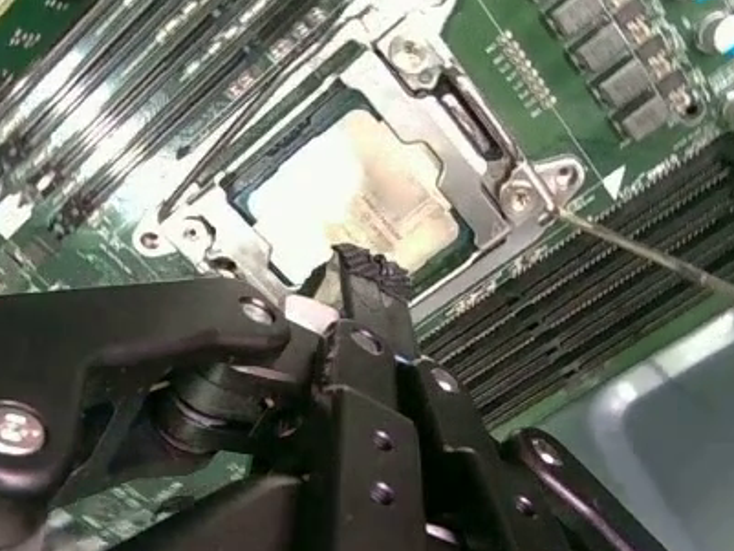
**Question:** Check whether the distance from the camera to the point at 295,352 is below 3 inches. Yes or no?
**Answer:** no

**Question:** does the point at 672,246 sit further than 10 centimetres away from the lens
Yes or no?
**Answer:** yes

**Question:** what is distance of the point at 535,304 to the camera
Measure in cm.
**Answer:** 20.7 centimetres

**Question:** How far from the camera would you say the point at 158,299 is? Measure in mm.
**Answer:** 99 millimetres

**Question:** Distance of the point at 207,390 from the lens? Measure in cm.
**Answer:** 10.3 centimetres

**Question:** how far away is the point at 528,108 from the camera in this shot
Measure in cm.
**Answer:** 18.4 centimetres

